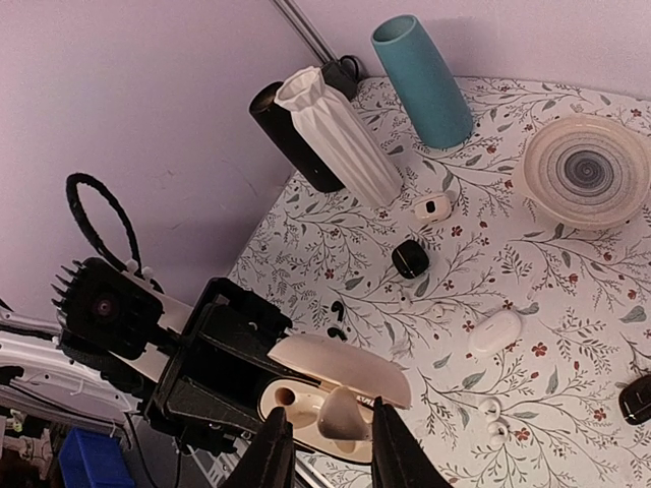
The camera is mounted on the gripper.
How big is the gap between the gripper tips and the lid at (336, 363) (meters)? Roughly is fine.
0.02 m
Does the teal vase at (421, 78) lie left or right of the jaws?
right
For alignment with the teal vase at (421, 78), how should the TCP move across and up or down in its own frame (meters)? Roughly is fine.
right: 0.13 m, up: 0.11 m
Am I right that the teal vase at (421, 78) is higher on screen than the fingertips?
yes
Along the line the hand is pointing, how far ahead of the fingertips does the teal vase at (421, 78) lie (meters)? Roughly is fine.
0.41 m
